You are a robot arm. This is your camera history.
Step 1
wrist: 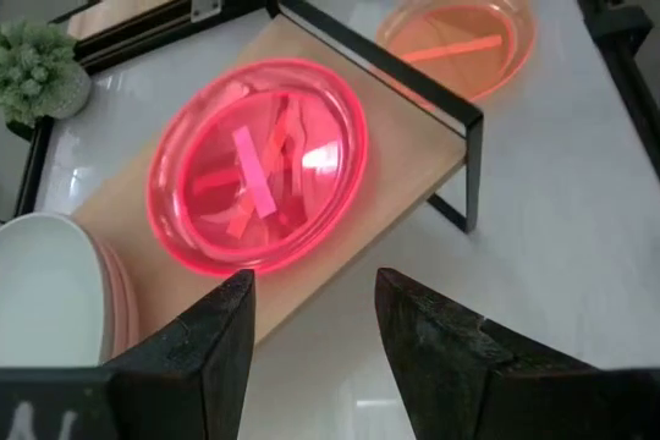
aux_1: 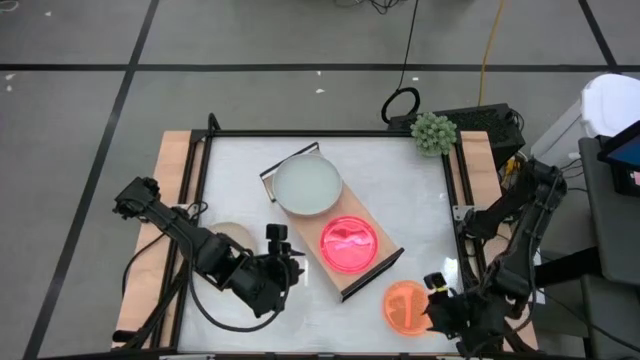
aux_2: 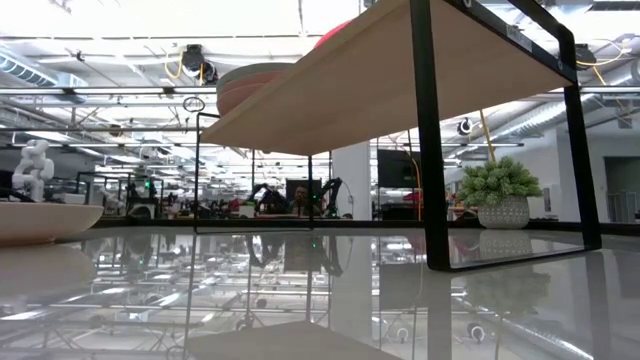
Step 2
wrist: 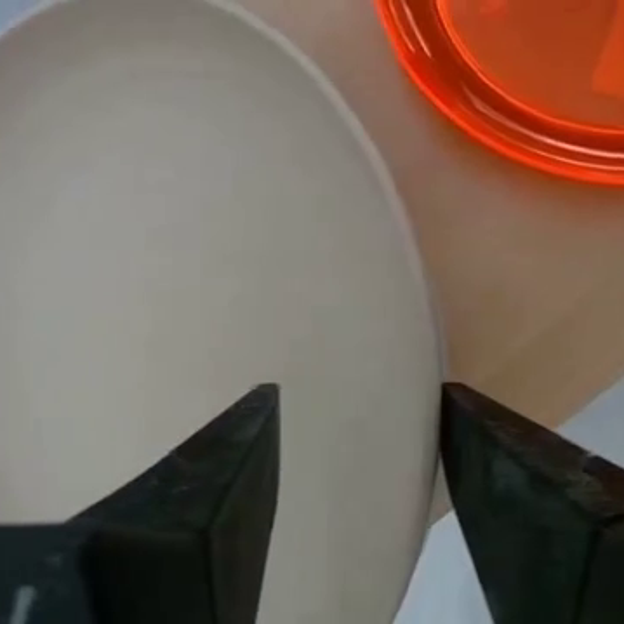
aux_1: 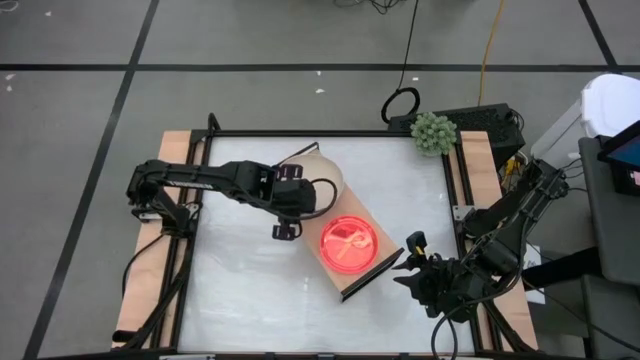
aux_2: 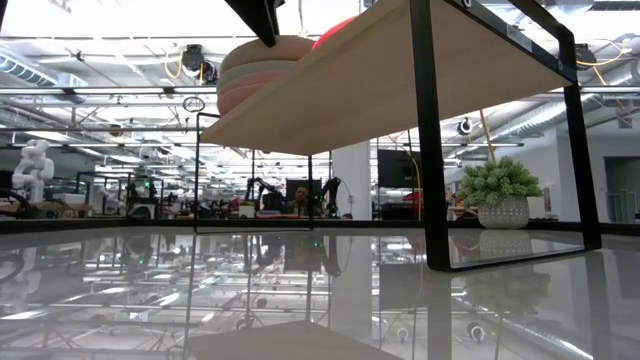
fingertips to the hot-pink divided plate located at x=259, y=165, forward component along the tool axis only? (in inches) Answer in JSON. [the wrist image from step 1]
{"answer_in": 6.7}

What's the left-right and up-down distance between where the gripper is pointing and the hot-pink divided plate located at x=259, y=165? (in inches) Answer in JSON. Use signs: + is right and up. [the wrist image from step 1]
{"right_in": -1.0, "up_in": 0.0}

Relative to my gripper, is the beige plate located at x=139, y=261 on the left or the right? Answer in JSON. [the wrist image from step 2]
{"answer": "left"}

